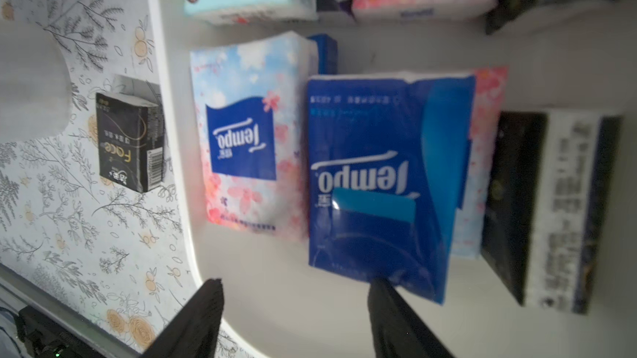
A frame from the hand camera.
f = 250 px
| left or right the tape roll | left |
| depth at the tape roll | 18.8 centimetres |
